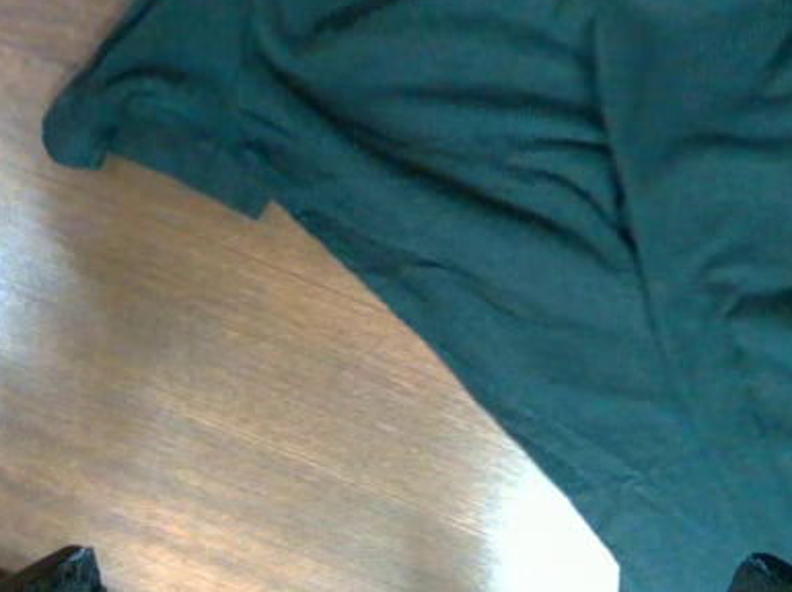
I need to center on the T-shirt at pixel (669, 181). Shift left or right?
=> right
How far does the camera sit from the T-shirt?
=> 36.8 centimetres
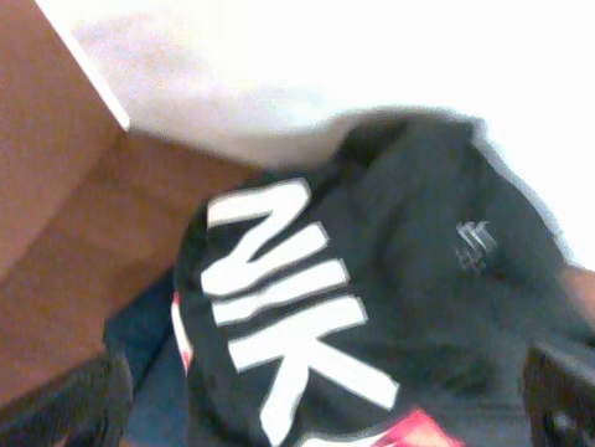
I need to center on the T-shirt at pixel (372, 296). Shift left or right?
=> right
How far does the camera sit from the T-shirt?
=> 23.0 centimetres
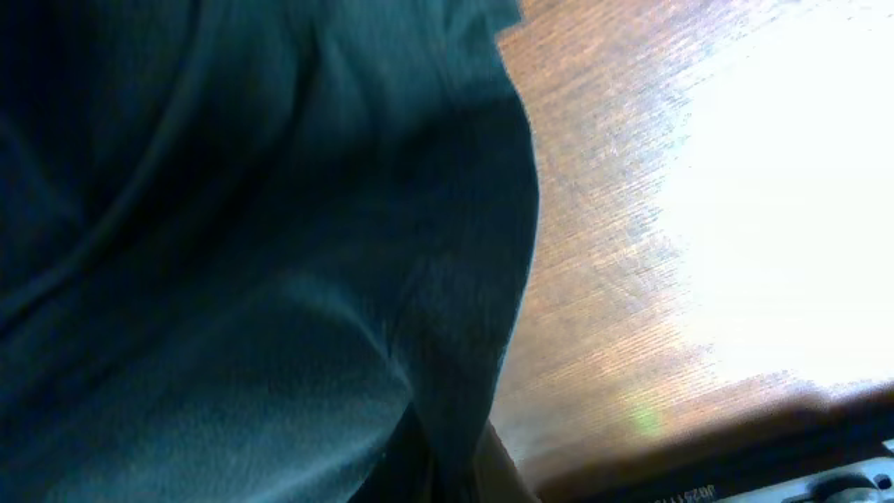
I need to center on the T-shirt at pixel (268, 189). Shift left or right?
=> left
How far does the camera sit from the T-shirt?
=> 21.1 centimetres
